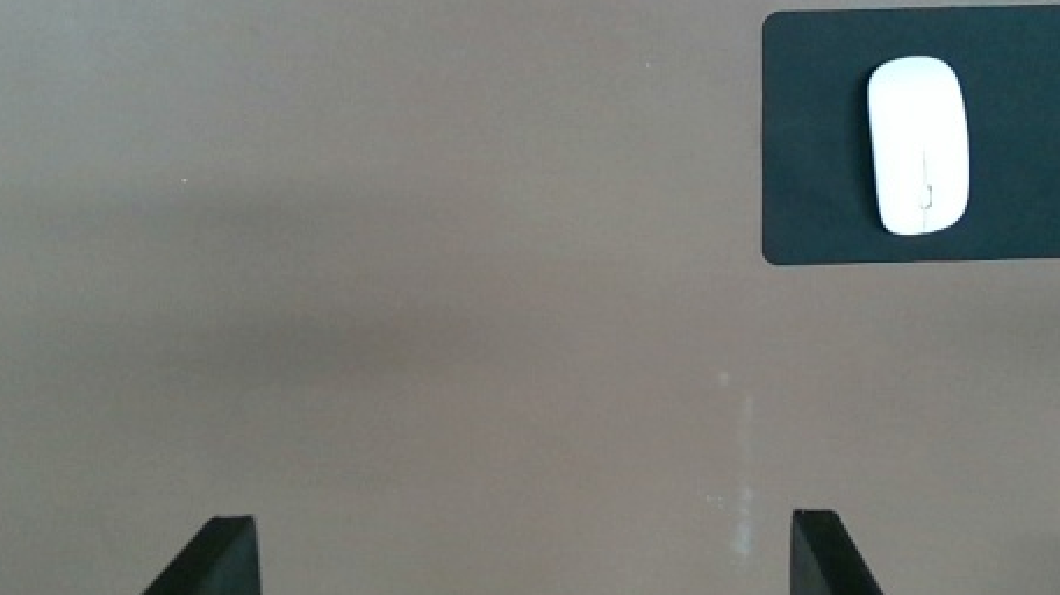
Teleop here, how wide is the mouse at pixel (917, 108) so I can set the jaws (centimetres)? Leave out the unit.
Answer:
5.9
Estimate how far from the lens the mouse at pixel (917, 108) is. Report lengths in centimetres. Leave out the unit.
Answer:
55.3
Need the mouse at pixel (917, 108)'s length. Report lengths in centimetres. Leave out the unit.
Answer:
11.1
